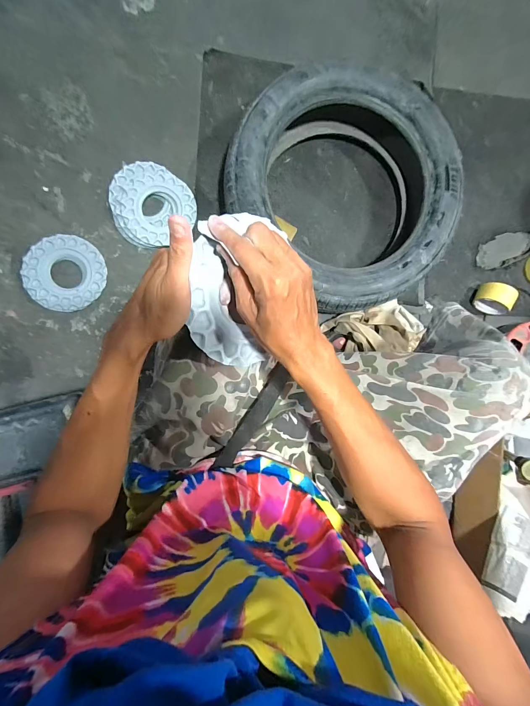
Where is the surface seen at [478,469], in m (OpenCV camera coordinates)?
(0.534, 0.292, 0.764)

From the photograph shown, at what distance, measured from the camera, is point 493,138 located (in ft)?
2.781

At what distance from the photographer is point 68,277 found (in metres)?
0.702

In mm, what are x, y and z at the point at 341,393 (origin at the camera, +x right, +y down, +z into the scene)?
(79, 42, 316)

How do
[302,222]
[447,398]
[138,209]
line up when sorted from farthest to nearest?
[302,222], [138,209], [447,398]

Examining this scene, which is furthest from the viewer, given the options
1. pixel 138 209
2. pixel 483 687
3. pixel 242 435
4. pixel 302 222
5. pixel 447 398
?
pixel 302 222

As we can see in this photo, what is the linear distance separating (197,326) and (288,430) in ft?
0.679

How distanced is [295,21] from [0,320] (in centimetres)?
106.8

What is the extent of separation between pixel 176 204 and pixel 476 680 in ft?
2.765

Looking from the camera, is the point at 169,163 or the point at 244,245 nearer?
the point at 244,245

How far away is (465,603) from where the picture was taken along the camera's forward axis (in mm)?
239

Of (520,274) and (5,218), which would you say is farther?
(520,274)

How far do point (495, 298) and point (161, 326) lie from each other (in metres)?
0.878

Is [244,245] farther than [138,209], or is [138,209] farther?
[138,209]

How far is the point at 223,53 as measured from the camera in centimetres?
74.8

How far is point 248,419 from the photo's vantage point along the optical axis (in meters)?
0.423

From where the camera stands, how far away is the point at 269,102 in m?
0.614

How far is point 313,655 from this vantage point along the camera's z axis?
166 millimetres

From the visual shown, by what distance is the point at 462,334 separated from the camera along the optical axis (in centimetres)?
44.3

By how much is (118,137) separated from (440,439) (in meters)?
0.920

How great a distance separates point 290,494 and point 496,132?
43.20 inches

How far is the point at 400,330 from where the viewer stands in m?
0.725

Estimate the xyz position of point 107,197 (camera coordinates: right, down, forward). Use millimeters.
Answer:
(-373, -368, 725)
